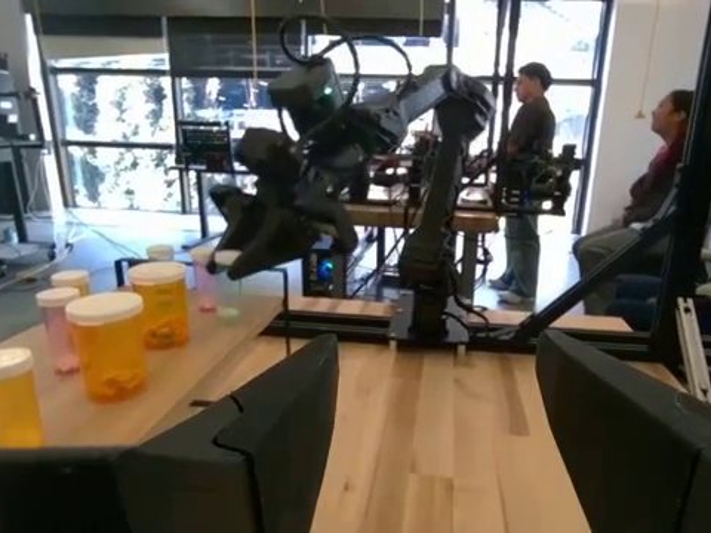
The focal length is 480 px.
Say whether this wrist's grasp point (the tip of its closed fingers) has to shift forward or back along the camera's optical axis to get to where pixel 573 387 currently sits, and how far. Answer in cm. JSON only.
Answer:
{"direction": "back", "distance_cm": 2.4}

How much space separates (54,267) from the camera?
3789 mm

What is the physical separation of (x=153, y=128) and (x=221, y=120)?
75.8 cm

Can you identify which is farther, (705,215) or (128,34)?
(128,34)

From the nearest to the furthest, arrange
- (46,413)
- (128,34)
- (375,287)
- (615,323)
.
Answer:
(46,413) < (615,323) < (375,287) < (128,34)

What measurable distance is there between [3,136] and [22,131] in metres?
0.169

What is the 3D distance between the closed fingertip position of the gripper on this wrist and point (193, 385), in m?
0.300

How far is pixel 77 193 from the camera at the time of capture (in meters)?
4.693

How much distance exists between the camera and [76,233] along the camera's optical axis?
168.91 inches

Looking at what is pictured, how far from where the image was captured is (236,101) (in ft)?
13.875

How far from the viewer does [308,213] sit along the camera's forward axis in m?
0.459

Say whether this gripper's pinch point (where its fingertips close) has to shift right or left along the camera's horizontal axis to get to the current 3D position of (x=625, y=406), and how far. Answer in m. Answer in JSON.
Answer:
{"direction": "right", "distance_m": 0.022}

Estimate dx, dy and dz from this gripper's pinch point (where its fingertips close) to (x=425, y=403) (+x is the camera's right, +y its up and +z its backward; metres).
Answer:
(0.072, -0.156, -0.500)

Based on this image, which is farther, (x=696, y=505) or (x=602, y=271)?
(x=602, y=271)

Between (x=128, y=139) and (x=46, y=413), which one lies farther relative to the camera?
(x=128, y=139)

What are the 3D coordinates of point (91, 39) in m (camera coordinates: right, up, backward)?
(-2.308, 1.997, -4.385)

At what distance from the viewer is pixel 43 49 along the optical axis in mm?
4432

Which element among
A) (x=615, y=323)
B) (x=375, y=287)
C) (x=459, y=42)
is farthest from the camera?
(x=459, y=42)

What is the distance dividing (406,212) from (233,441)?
6.607 feet

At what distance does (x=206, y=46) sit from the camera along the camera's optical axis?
168.17 inches

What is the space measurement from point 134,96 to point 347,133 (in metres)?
4.526

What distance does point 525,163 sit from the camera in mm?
2266

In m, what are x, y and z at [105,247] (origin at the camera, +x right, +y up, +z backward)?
(-2.037, 0.152, -4.092)

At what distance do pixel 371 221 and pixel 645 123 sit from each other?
349.2 centimetres

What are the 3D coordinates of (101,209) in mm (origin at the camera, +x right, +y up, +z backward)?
(-2371, 535, -4684)

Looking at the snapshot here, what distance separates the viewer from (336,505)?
442mm

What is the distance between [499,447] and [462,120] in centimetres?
46.7
